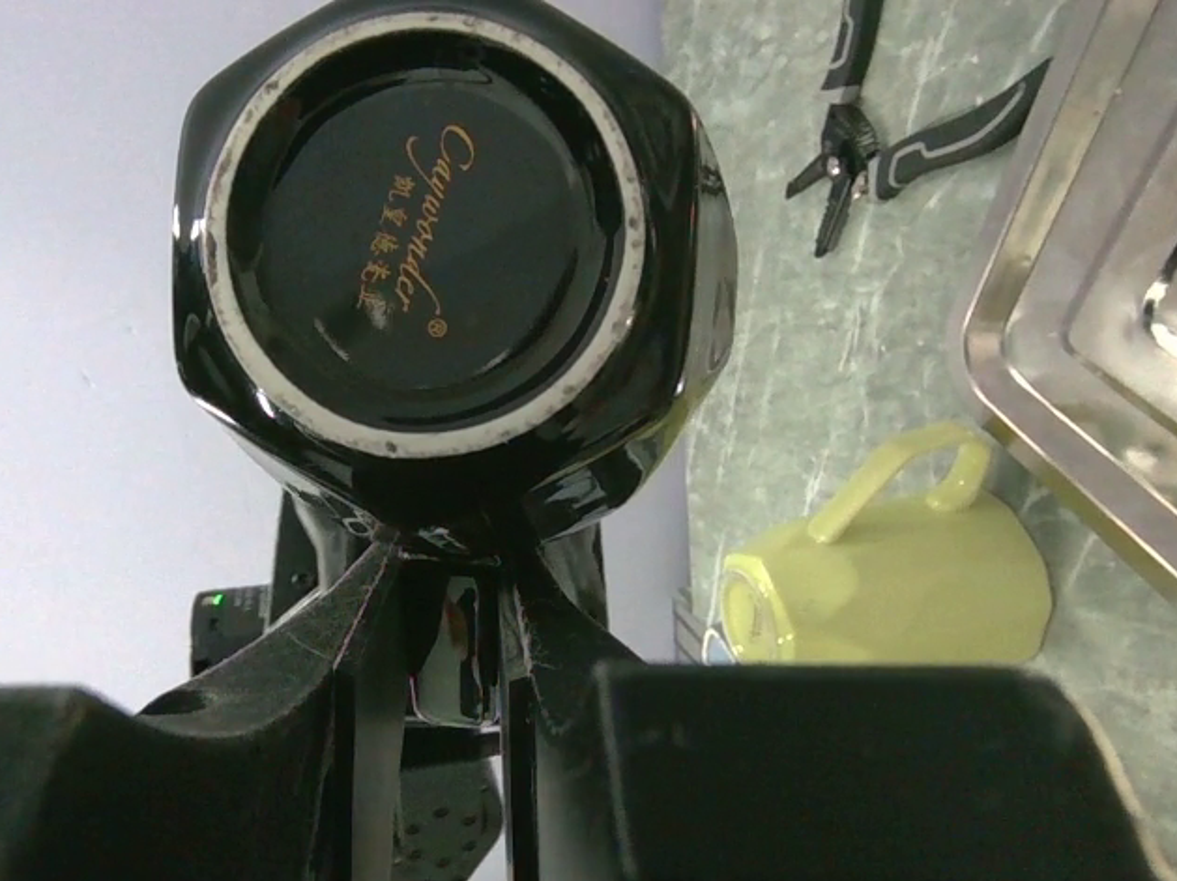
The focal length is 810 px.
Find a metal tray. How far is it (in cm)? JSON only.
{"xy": [1114, 318], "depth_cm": 27.5}
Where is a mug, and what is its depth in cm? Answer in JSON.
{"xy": [899, 580], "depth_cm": 31.9}
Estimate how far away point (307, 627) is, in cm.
9.6
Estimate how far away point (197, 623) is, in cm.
32.8
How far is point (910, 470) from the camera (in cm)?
39.3
